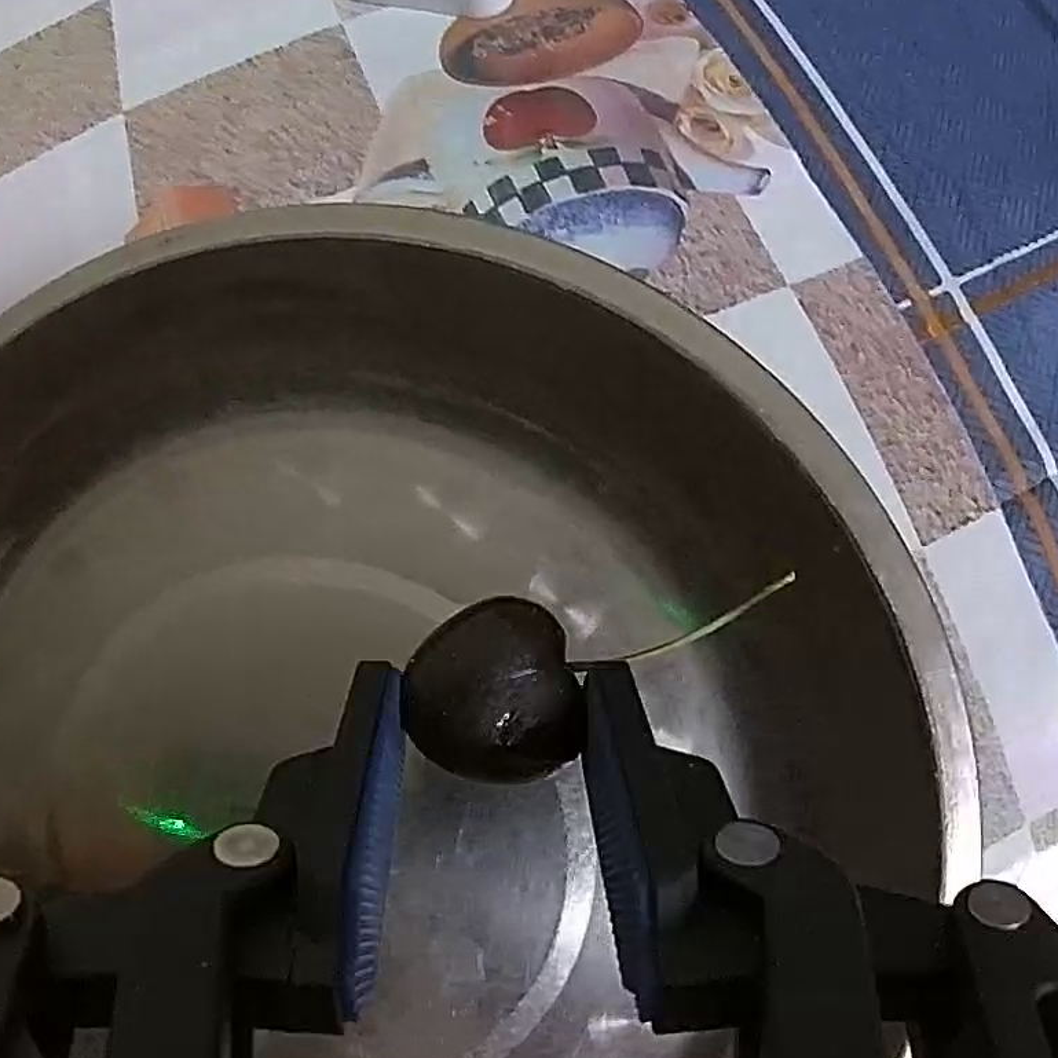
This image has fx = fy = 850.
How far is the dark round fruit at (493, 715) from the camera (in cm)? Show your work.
Real span ≈ 2.7 cm
Edges: (493, 599), (493, 782)
Span in the image = 782 - 599 = 183 px
Distance from the camera = focal length · real span / span in the image = 850 · 2.7 / 183 = 12.5 cm
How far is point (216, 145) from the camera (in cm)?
20.1
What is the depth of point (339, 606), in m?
0.163
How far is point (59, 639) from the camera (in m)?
0.166
